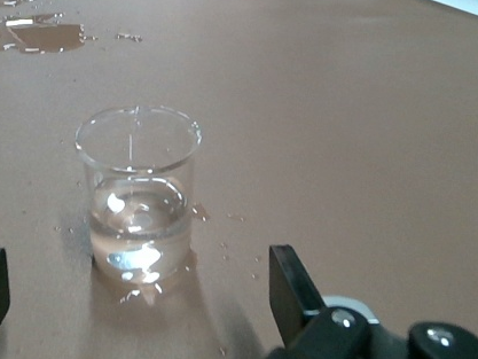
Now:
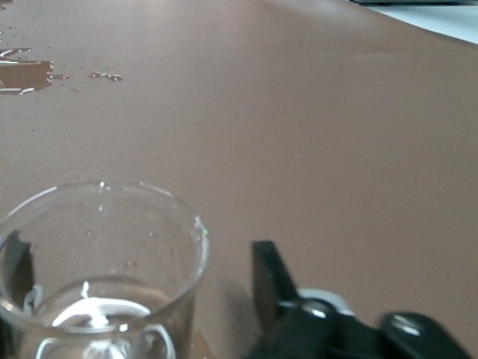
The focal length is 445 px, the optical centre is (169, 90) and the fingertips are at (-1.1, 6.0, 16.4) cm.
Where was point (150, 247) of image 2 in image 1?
[167, 156]
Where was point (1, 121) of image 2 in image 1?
[48, 73]
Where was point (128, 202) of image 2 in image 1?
[153, 120]
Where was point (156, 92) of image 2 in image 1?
[171, 50]
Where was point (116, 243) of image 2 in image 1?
[144, 154]
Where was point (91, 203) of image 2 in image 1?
[128, 122]
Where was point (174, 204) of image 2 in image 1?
[182, 118]
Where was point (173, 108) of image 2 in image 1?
[186, 63]
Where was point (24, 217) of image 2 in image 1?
[85, 131]
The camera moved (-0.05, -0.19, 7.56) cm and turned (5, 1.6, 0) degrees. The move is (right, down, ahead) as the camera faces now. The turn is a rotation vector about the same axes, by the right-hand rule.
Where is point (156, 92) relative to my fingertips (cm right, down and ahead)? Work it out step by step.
Match in image 1: (171, 50)
Lens distortion: small
Without the rotation = (171, 50) rotated by (-5, -1.6, 0) degrees = (159, 89)
Shift in x = 159 - 156 = 3 px, too small to triangulate
Depth: about 34.4 cm
Right of the camera = (x - centre x) * depth / focal length = (156 - 169) * 34.4 / 445 = -1.0 cm
Down from the camera = (y - centre y) * depth / focal length = (92 - 90) * 34.4 / 445 = 0.2 cm
From the fingertips = (right, down, depth) - fingertips = (-1.0, 0.2, 34.4) - (-1.1, 6.0, 16.4) = (0.1, -5.8, 18.0) cm
Between the fingers? no
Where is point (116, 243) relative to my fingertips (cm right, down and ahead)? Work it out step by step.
Match in image 1: (144, 154)
Lens distortion: small
Without the rotation = (144, 154) rotated by (-5, -1.6, 0) degrees = (131, 194)
Shift in y = 194 - 243 = -49 px
Pixels from centre = 194 - 90 = 104 px
Depth = (focal length * move down - pixels from centre * move ahead) / shift = (445 * (-0.19) - 104 * 7.56) / (-49) = (-84.55 - 786.24) / (-49) = -870.79 / (-49) = 17.8 cm
Right of the camera = (x - centre x) * depth / focal length = (116 - 169) * 17.8 / 445 = -2.1 cm
Down from the camera = (y - centre y) * depth / focal length = (243 - 90) * 17.8 / 445 = 6.1 cm
From the fingertips = (right, down, depth) - fingertips = (-2.1, 6.1, 17.8) - (-1.1, 6.0, 16.4) = (-1.0, 0.1, 1.4) cm
Between the fingers? maybe
